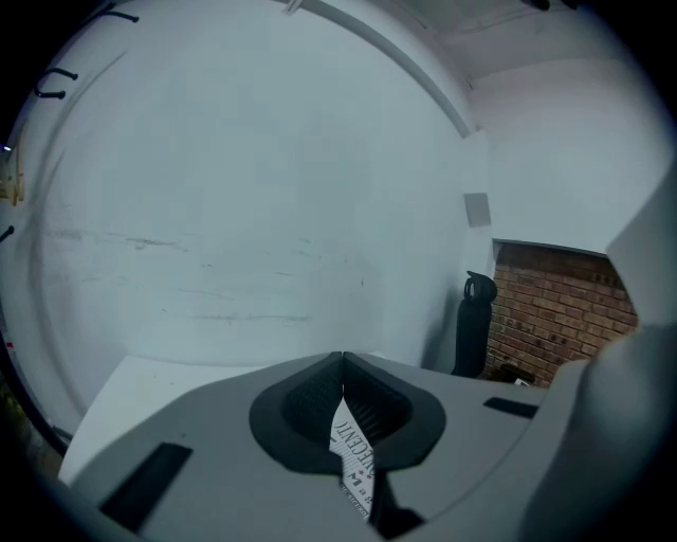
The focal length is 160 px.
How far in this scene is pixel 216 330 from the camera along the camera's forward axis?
0.313 metres

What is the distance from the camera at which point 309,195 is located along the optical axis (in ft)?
1.242

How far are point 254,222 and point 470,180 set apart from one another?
4.080 ft

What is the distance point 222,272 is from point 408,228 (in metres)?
0.617

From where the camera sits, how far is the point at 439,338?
90.8 cm

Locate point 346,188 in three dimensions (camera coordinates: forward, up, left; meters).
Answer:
(0.426, 0.236, -0.017)

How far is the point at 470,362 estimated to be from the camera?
69.0 cm

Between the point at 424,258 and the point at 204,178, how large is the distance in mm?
796

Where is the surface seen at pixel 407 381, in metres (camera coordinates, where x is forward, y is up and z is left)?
(0.066, -0.054, -0.033)

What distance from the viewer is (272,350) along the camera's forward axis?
387 millimetres

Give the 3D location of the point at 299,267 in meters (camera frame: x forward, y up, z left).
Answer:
(0.397, 0.011, 0.102)

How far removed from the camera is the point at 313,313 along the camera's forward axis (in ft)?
1.424

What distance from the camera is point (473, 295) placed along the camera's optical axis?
0.675 meters

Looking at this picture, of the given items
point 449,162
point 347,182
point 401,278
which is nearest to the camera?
point 347,182

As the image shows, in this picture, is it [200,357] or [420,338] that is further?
[420,338]

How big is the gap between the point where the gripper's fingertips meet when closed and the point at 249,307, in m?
0.329

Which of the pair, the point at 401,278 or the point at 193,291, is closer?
the point at 193,291

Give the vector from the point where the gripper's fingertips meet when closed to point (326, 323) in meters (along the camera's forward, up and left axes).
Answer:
(0.349, -0.099, 0.049)

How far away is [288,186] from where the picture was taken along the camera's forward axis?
0.350m

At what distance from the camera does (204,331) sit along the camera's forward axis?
29.9cm

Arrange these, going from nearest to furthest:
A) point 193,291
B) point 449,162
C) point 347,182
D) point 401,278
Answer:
point 193,291 → point 347,182 → point 401,278 → point 449,162

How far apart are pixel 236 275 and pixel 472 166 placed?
1407 millimetres

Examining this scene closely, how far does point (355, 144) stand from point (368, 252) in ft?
1.129

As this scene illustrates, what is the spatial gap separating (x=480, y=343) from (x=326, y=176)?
3.809 ft

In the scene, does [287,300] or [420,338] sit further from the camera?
[420,338]

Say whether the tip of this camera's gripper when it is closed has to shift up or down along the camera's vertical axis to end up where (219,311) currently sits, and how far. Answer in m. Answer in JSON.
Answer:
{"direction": "down", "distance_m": 0.039}

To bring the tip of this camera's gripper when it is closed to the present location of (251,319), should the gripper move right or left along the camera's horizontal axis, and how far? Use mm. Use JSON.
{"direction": "left", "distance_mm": 225}
